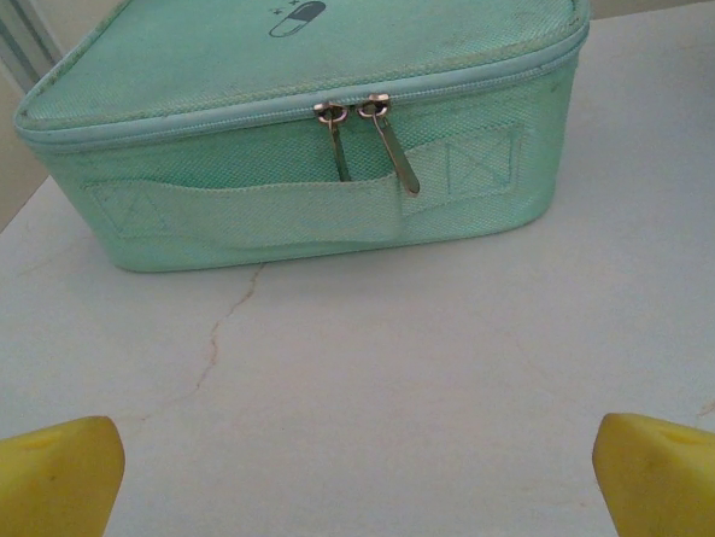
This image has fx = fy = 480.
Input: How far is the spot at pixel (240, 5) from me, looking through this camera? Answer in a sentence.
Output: That's 266 millimeters.
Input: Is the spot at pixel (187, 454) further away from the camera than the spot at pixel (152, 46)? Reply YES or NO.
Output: NO
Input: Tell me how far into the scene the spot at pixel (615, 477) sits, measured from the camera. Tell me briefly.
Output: 89 millimeters or so.
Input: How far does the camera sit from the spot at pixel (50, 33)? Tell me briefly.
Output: About 416 millimeters from the camera.
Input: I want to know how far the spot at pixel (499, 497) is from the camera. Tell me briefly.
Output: Looks like 149 millimeters.
